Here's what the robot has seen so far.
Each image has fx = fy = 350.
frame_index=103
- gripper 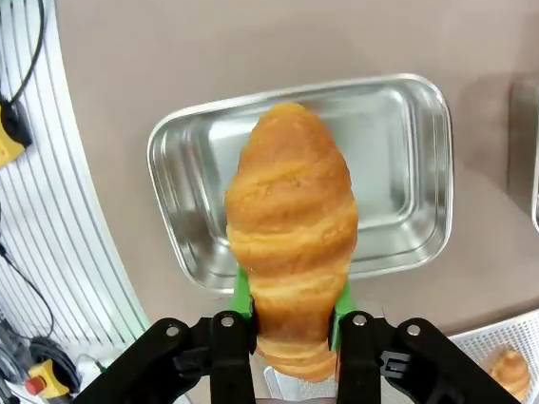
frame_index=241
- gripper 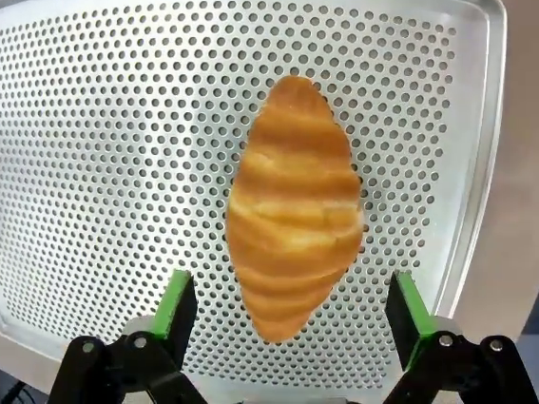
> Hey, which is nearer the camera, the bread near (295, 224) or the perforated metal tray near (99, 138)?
the bread
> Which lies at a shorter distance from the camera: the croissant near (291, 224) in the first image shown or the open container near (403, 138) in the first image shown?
the croissant
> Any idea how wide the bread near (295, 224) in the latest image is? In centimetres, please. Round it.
approximately 6 centimeters
